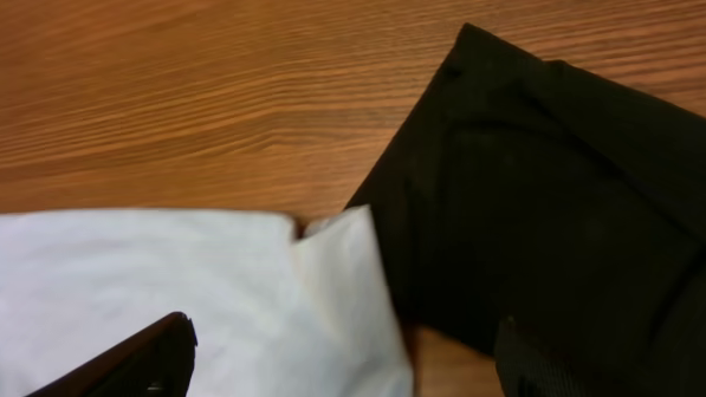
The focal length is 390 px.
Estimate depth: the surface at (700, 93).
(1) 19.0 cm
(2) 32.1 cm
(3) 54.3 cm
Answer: 1
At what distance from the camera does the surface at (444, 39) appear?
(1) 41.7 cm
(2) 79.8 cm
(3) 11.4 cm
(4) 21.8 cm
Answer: 4
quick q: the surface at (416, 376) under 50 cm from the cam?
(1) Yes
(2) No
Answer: 1
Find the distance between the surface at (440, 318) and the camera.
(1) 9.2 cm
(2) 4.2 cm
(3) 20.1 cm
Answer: 3
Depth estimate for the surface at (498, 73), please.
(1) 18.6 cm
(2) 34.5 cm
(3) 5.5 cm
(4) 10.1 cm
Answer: 1
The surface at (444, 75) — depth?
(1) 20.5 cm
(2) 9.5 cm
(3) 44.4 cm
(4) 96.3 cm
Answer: 1
